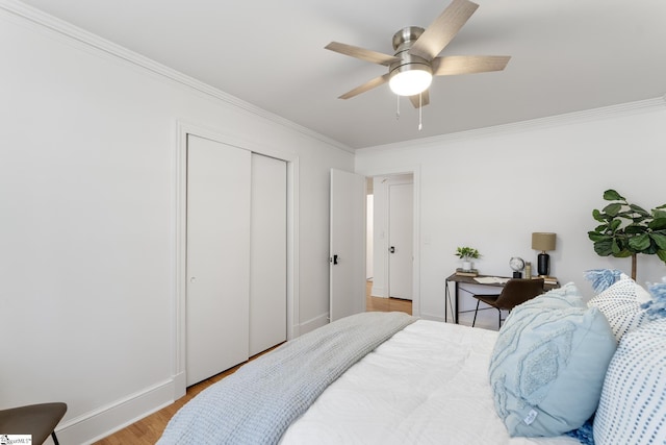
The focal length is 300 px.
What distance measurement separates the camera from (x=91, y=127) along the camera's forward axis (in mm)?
1825

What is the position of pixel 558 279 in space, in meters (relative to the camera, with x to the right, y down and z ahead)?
(2.38, 0.61, 3.17)

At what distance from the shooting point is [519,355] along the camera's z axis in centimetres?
100

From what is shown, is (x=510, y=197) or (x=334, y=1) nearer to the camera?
(x=334, y=1)

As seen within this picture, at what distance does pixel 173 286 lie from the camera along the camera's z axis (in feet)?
7.32

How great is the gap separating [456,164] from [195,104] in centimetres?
297

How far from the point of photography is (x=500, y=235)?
348 cm

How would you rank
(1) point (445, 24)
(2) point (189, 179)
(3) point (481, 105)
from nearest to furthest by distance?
(1) point (445, 24)
(2) point (189, 179)
(3) point (481, 105)

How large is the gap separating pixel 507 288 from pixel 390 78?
2.21 metres

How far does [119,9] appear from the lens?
5.16ft

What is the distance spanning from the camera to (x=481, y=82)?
2.36 meters

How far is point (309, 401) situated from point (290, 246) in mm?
2328

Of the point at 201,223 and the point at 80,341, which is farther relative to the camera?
the point at 201,223

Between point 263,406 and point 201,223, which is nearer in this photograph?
point 263,406

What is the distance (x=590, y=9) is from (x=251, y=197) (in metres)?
2.71

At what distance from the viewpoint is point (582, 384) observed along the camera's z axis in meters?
0.86

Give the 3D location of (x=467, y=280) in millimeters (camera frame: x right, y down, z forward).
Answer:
(1459, 631, 3242)

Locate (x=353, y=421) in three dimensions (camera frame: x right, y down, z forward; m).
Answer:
(0.07, 0.65, 0.98)

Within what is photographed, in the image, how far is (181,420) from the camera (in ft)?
3.59

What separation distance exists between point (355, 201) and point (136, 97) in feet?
9.03

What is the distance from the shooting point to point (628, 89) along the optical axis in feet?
8.20

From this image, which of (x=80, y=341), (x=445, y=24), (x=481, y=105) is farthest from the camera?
(x=481, y=105)

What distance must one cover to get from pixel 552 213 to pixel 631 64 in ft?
4.96
